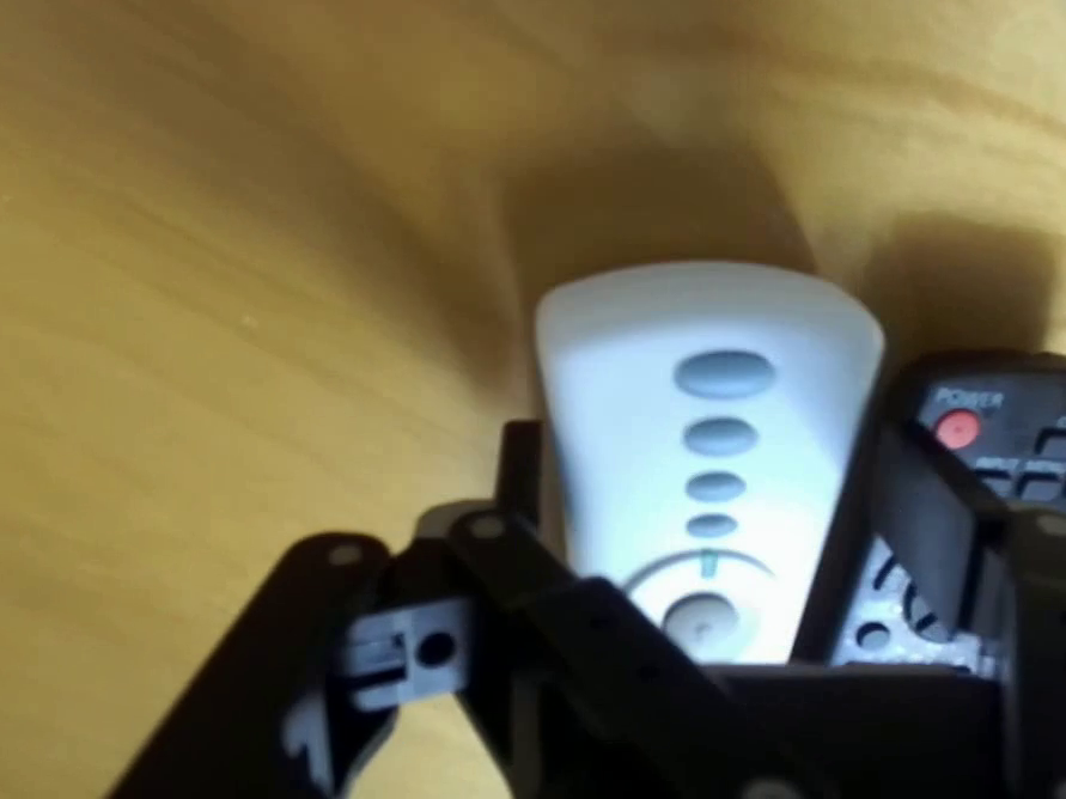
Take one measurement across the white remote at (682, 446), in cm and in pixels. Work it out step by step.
True size ≈ 5.5 cm
Edge pixels: (548, 406), (839, 494)
Size in pixels = √((839 - 548)² + (494 - 406)²) = 304 px
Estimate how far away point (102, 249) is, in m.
0.156
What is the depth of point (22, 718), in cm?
20.2
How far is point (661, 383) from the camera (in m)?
0.143
